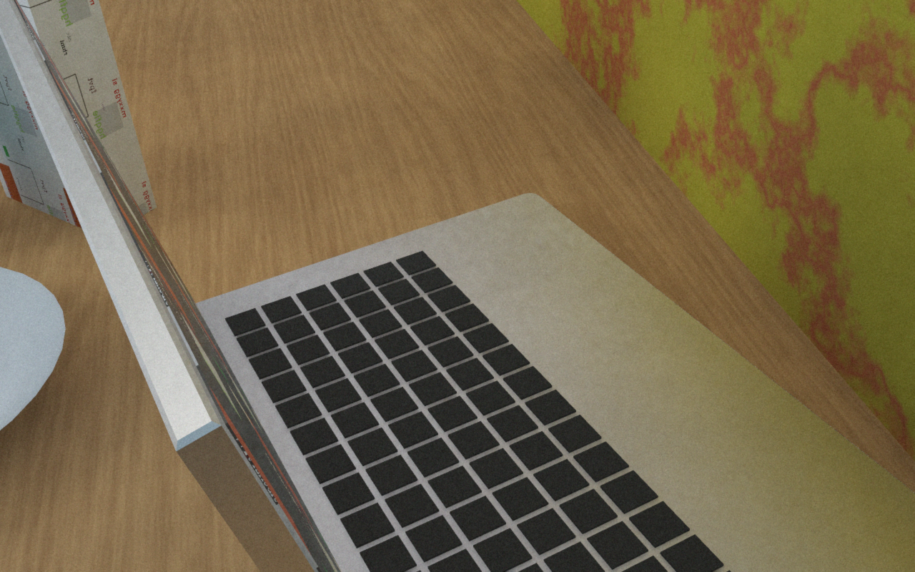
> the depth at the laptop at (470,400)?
Measured from the camera, the laptop at (470,400) is 43.3 centimeters away.
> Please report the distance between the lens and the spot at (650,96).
From the viewpoint of this photo, the spot at (650,96) is 61.2 centimeters away.
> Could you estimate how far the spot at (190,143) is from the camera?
The spot at (190,143) appears at a camera distance of 68.7 centimeters.
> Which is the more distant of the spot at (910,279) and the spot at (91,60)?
From the camera's viewpoint, the farther of the spot at (910,279) and the spot at (91,60) is the spot at (91,60).
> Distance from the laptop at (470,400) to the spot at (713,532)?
The Euclidean distance from the spot at (713,532) to the laptop at (470,400) measures 11.9 centimeters.
